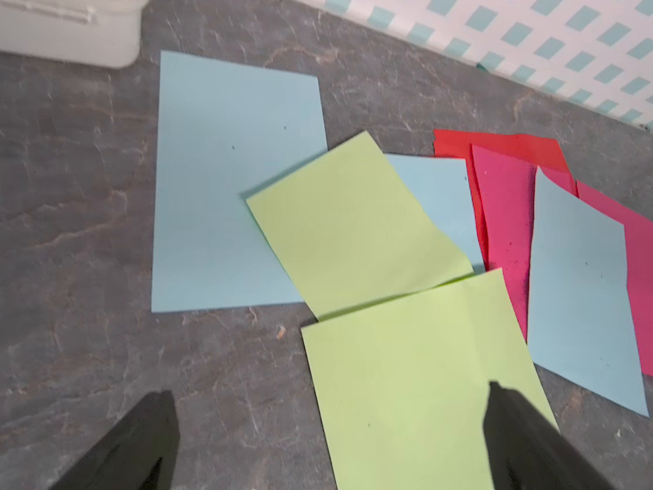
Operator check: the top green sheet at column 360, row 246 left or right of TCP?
Right.
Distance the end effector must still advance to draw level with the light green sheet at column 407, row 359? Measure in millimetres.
Around 162 millimetres forward.
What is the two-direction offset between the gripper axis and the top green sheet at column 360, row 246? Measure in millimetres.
Aligning the claw with the top green sheet at column 360, row 246 in the end effector's frame takes 31 millimetres to the right and 100 millimetres down.
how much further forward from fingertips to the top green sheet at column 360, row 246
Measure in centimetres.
It's 22.1 centimetres.
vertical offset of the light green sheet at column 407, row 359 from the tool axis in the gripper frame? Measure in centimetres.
The up/down move of the end effector in its own frame that lines it up with the light green sheet at column 407, row 359 is 16.1 centimetres down.
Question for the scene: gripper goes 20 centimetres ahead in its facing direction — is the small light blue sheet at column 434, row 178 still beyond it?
yes
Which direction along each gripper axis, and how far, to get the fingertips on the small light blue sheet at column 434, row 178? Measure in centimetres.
In the end effector's own frame, reaching the small light blue sheet at column 434, row 178 takes a move of 11.1 centimetres to the right, 7.7 centimetres down and 30.1 centimetres forward.
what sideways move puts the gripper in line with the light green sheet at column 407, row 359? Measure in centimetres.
6.6 centimetres to the right, more or less.
